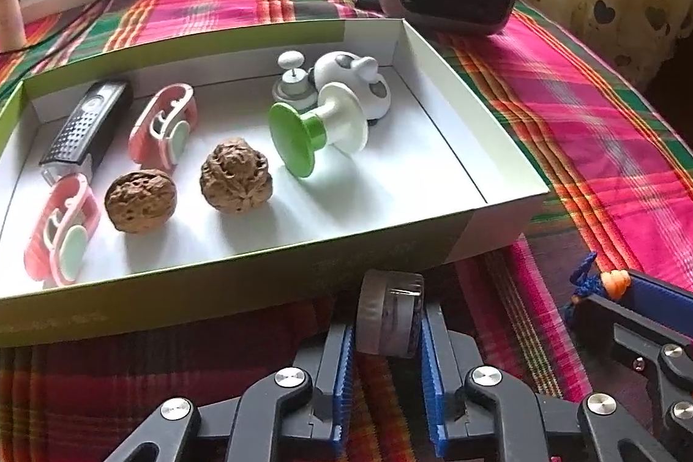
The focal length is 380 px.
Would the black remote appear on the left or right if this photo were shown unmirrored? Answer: left
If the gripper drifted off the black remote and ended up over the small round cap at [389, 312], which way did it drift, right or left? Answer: right
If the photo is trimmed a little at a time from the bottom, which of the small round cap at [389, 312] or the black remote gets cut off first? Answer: the small round cap
